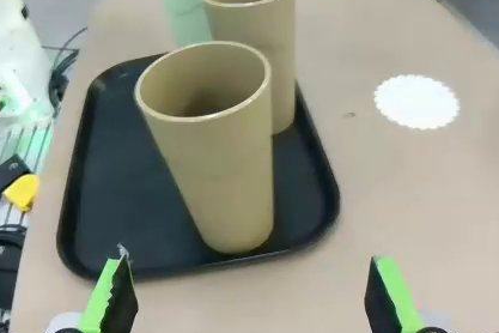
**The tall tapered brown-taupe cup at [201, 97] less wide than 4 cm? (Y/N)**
N

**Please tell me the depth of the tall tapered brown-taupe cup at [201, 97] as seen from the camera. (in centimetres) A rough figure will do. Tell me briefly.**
The camera sees the tall tapered brown-taupe cup at [201, 97] at a depth of 32 cm.

